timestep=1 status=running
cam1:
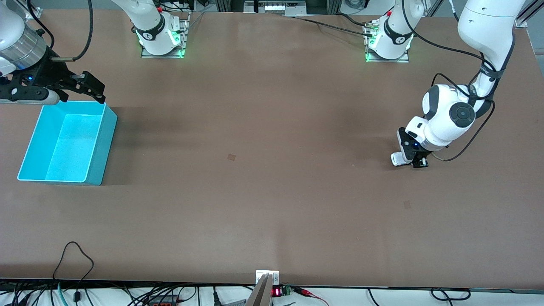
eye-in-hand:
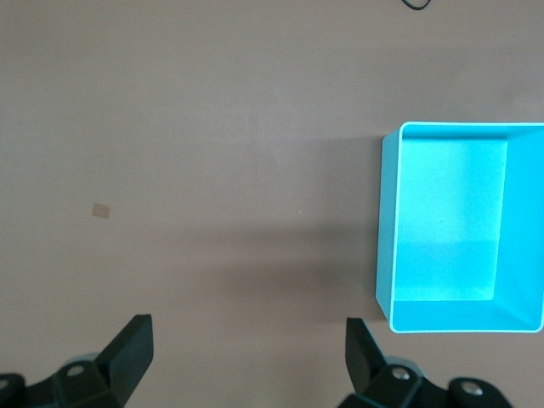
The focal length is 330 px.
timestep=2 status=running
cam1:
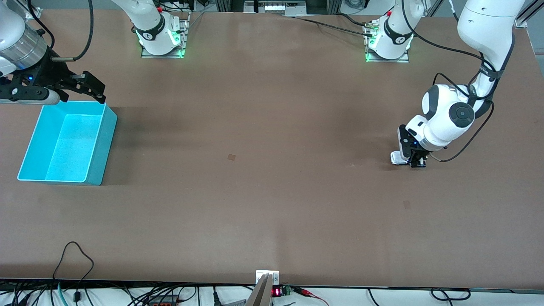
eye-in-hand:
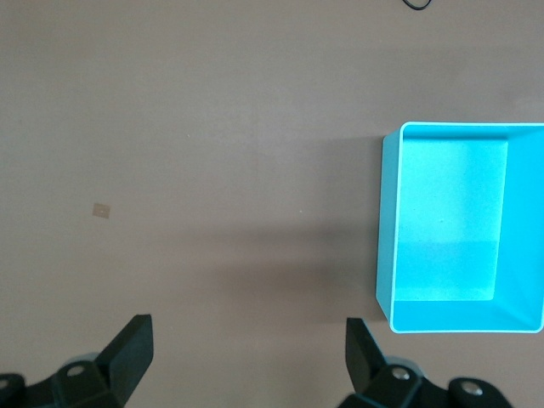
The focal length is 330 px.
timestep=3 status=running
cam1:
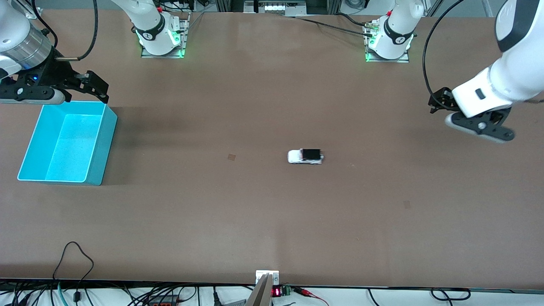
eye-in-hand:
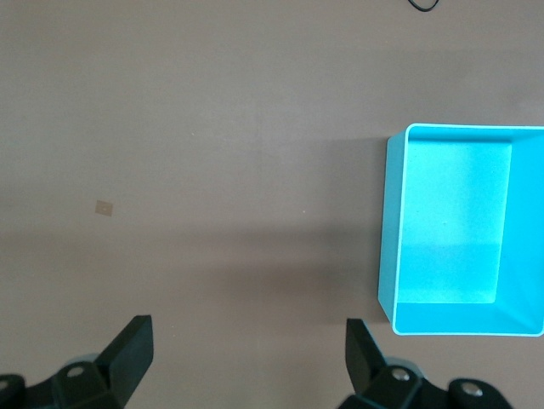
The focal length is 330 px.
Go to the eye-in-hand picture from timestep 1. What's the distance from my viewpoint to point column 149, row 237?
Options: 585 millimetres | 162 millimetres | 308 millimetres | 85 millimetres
585 millimetres

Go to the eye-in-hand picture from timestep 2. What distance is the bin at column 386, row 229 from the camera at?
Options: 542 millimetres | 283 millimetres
542 millimetres

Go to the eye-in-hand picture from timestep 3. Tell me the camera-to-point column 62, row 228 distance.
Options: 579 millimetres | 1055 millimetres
579 millimetres

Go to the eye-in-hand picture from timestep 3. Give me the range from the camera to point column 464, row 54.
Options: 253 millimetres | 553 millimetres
553 millimetres

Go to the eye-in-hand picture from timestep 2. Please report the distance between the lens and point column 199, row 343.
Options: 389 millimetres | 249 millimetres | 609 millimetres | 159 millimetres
609 millimetres

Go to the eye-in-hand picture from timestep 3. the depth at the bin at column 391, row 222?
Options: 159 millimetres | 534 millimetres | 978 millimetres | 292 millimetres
534 millimetres

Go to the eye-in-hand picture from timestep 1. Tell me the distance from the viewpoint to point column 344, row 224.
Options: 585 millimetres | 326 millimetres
585 millimetres

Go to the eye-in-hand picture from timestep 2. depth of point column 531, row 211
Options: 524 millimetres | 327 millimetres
524 millimetres

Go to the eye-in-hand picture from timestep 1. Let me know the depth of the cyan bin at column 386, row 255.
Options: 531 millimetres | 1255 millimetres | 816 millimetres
531 millimetres

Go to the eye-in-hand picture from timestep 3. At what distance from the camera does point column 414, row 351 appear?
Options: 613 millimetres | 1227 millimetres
613 millimetres

